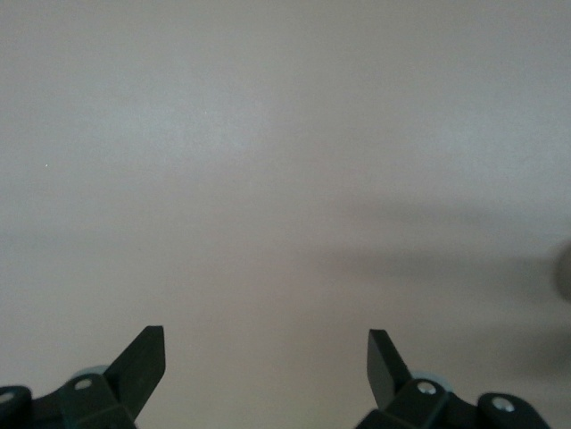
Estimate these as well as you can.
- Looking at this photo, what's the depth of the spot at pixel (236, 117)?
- 22.1 in.
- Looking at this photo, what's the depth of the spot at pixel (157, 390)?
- 24.8 in.
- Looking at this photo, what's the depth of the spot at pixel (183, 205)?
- 23.0 in.
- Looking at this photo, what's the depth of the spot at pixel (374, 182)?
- 22.4 in.
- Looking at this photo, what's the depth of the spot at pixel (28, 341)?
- 24.6 in.
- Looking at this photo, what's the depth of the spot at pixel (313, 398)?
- 24.5 in.
